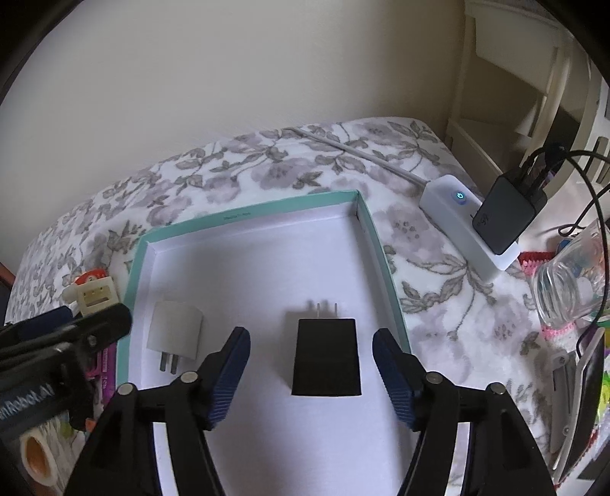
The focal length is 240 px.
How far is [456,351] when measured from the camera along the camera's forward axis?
0.500 feet

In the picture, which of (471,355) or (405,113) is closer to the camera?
(471,355)

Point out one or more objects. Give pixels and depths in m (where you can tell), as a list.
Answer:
- glass jar [572, 286]
- black charger [327, 357]: 0.135 m
- black adapter [509, 216]
- white power strip [467, 229]: 0.175 m

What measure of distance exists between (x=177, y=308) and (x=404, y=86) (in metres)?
0.456

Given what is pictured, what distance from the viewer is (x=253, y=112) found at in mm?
316

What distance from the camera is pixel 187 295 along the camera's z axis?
7.76 inches

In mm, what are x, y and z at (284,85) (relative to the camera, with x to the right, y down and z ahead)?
(-38, -289, 286)

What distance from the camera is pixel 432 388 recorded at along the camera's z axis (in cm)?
6.5

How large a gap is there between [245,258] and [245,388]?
113mm

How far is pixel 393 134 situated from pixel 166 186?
13.85 inches

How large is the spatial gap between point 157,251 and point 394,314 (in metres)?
0.245

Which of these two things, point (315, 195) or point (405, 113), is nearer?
point (315, 195)

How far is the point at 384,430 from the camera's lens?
0.426 feet

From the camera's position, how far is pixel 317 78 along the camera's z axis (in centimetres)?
28.1

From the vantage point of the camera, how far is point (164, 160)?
33.7 centimetres

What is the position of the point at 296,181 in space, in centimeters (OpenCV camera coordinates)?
(-1.4, -10.1, 25.7)

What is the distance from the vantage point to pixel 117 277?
22.0 centimetres

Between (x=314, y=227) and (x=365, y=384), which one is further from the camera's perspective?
(x=314, y=227)
